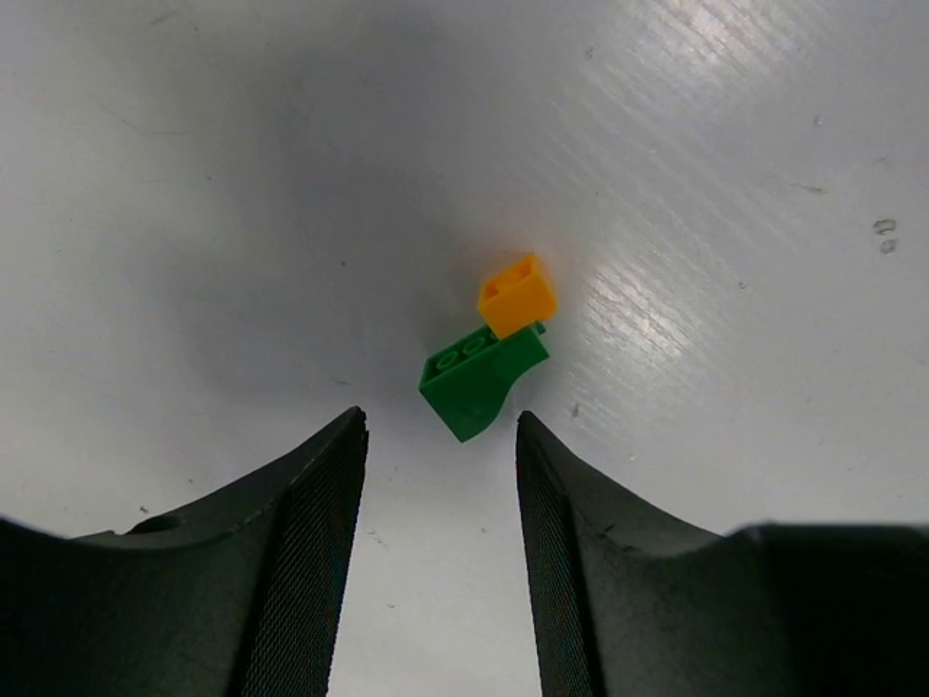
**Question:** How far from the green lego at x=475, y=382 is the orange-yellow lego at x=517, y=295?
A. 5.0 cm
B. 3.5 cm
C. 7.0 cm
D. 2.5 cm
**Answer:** D. 2.5 cm

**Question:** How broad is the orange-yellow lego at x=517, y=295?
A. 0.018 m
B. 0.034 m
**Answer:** A. 0.018 m

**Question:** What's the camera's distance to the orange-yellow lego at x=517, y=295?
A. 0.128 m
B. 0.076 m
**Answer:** A. 0.128 m

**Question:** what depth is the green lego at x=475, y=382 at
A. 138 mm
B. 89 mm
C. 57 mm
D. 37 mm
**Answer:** A. 138 mm

